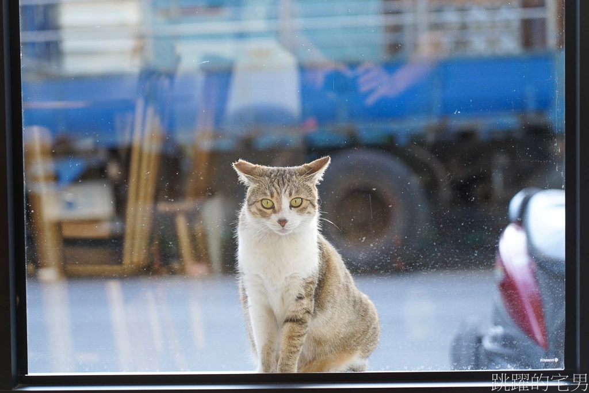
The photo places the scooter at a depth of 2.8 m.
